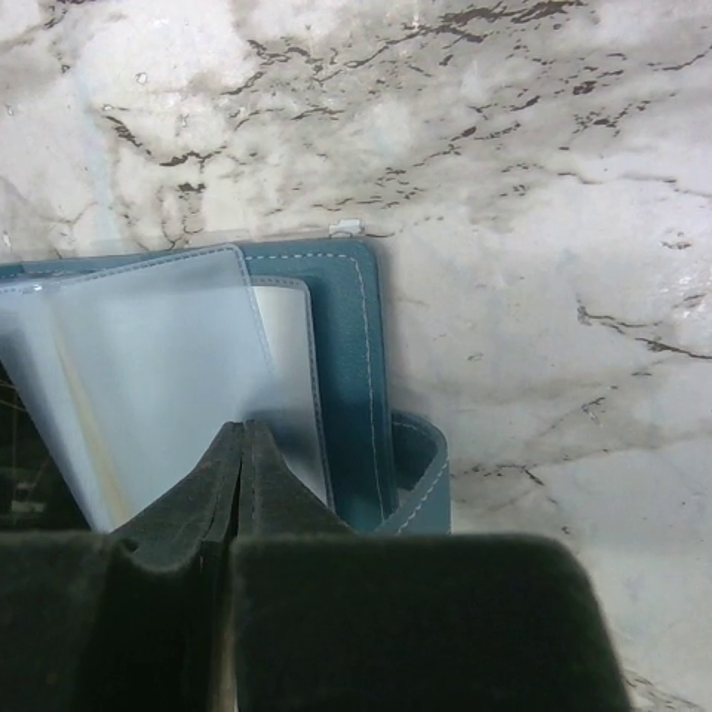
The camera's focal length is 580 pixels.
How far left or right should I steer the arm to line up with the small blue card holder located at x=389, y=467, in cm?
3.3 centimeters to the right
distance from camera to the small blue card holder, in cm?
13.5 centimeters
